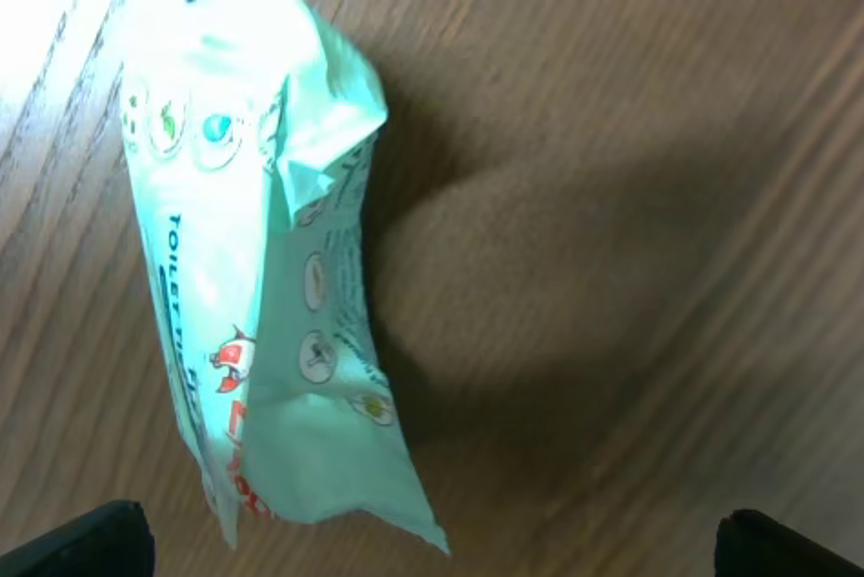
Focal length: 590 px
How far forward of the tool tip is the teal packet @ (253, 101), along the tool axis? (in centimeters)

approximately 3.4 centimeters

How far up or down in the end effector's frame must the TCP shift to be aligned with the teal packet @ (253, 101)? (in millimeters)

63 millimeters up

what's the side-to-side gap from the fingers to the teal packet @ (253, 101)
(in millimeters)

29 millimeters left

